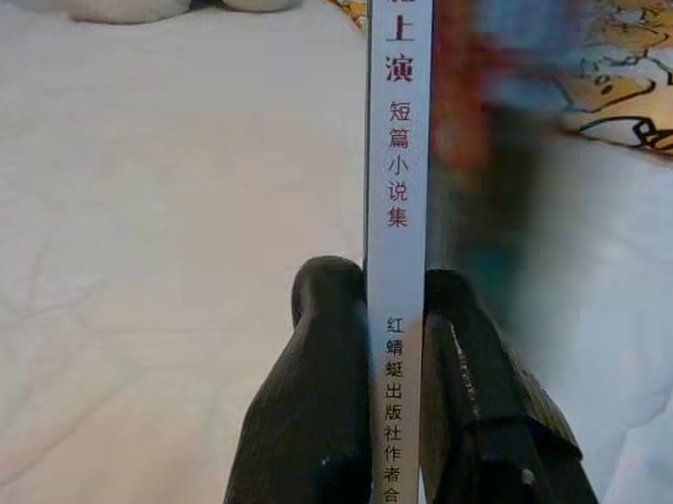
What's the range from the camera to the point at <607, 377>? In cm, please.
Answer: Roughly 31 centimetres.
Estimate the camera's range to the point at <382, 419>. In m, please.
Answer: Around 0.09 metres.
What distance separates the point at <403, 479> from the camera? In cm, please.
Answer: Depth: 9 centimetres.
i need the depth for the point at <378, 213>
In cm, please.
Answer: Looks like 8 centimetres.
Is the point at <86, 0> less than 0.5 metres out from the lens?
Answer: No
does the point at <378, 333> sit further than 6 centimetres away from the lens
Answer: Yes
